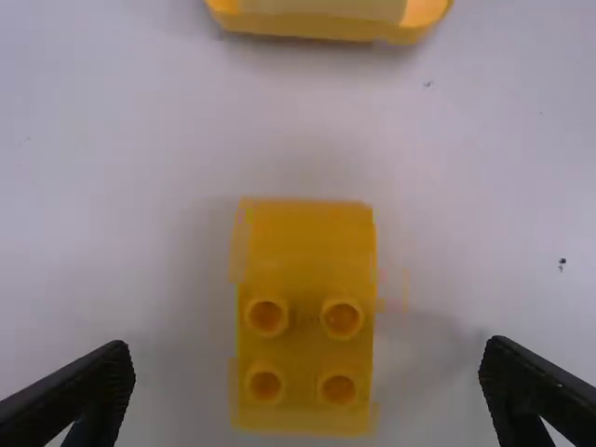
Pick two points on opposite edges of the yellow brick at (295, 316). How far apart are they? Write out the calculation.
Actual size ≈ 3.1 cm
Edges: (237, 316), (374, 318)
Size in pixels = √((374 - 237)² + (318 - 316)²) = 137 px
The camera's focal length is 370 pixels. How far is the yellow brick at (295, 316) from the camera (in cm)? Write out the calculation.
Depth = focal length × actual size / size in pixels = 370 × 3.1 / 137 = 8.4 cm
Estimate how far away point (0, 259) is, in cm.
10.2
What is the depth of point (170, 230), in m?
0.100
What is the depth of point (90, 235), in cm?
10.1
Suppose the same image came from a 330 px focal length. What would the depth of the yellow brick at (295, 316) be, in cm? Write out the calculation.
Depth = focal length × actual size / size in pixels = 330 × 3.1 / 137 = 7.5 cm
